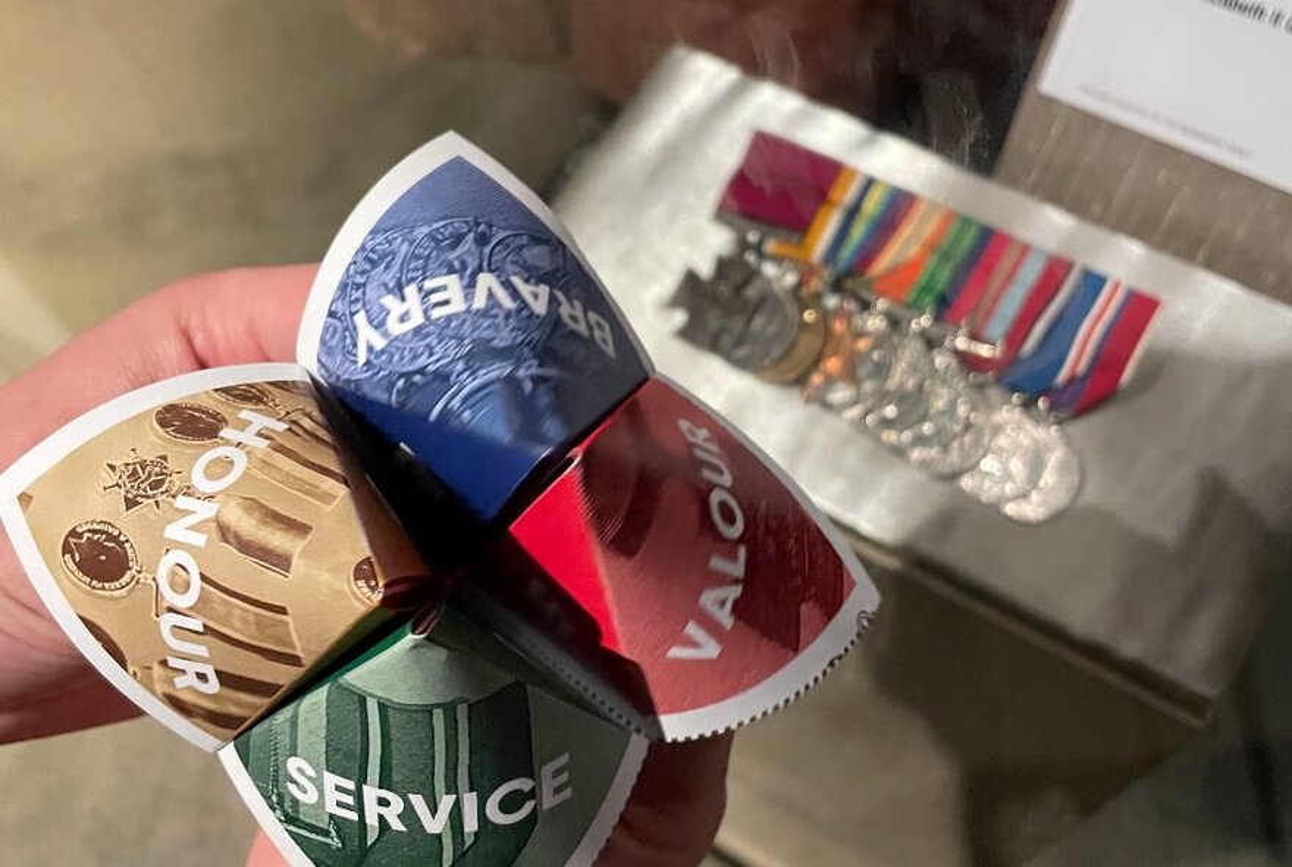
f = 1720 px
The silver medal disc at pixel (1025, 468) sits 54.9 centimetres from the camera.
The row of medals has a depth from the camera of 56.4 centimetres.
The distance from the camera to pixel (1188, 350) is 55.4 centimetres.
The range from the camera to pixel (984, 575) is 53.5 centimetres.
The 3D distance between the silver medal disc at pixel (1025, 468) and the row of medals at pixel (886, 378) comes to 5.4 centimetres.
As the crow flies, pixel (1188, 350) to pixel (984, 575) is 10.1 centimetres.
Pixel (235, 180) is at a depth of 53.9 centimetres.
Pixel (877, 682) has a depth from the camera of 54.5 centimetres.
